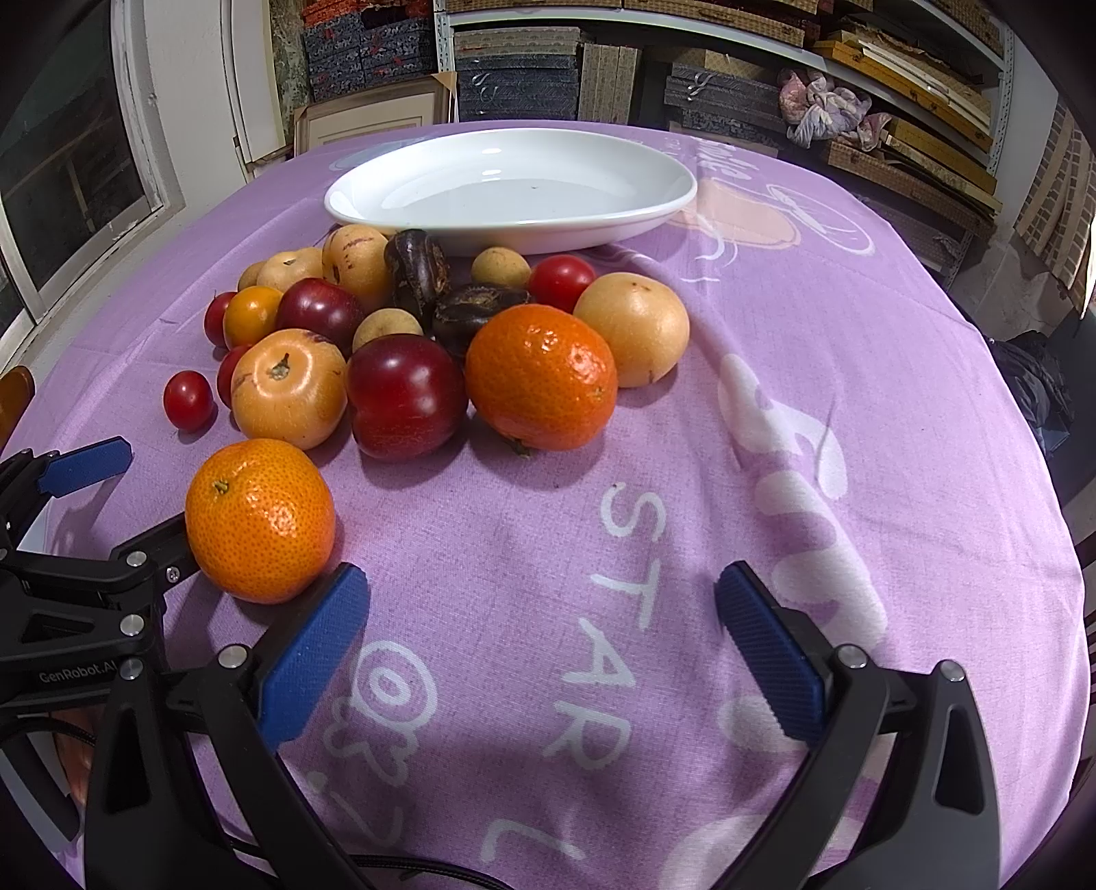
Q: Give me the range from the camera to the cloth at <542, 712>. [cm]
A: Approximately 9.4 cm
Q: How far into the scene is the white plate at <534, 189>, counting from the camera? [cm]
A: Approximately 27.3 cm
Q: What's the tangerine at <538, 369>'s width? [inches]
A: Approximately 1.8 in
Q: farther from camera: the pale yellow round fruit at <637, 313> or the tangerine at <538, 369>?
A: The pale yellow round fruit
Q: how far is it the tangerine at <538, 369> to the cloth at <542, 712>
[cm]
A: Approximately 9.1 cm
